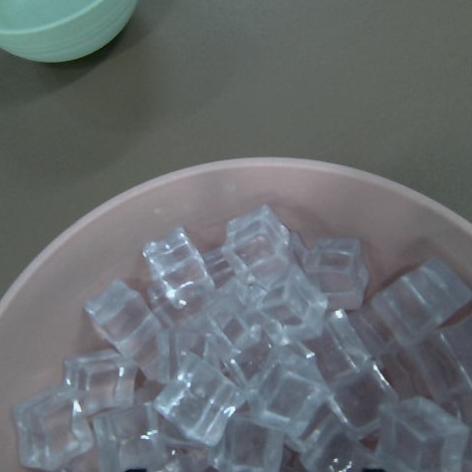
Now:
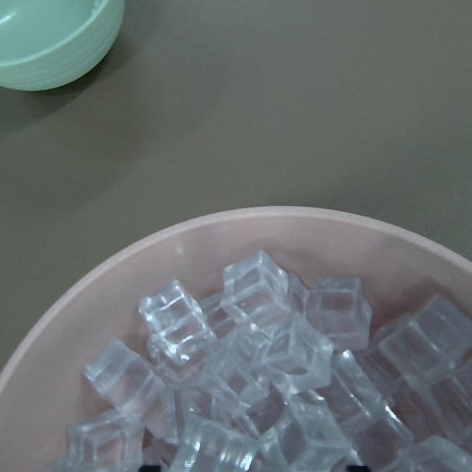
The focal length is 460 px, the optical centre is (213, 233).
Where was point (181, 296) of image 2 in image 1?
[185, 242]
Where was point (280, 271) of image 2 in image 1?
[282, 227]
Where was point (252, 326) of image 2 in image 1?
[250, 277]
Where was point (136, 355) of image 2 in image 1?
[136, 293]
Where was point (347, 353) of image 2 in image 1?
[340, 312]
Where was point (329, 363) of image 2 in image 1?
[322, 318]
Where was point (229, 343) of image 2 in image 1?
[227, 290]
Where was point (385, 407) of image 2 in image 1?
[373, 366]
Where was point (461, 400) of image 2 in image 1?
[448, 355]
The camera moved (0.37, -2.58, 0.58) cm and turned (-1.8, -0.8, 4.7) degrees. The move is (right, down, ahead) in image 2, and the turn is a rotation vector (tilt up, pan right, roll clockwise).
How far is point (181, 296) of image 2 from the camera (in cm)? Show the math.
Same point in image 1: (185, 242)
Lens distortion: small
Corrected for the turn = (185, 242) rotated by (1.8, 0.8, -4.7) degrees = (192, 230)
Parallax in y = 230 - 296 = -66 px
Pixels from centre = 230 - 233 = -3 px
Depth = (focal length * move down - pixels from centre * move ahead) / parallax = (460 * (-2.58) - (-3) * 0.58) / (-66) = (-1186.8 - (-1.74)) / (-66) = -1185.06 / (-66) = 18.0 cm
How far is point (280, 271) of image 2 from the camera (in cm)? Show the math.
Same point in image 1: (282, 227)
Lens distortion: small
Corrected for the turn = (282, 227) rotated by (1.8, 0.8, -4.7) degrees = (287, 207)
Parallax in y = 207 - 271 = -64 px
Pixels from centre = 207 - 233 = -26 px
Depth = (focal length * move down - pixels from centre * move ahead) / parallax = (460 * (-2.58) - (-26) * 0.58) / (-64) = (-1186.8 - (-15.08)) / (-64) = -1171.72 / (-64) = 18.3 cm
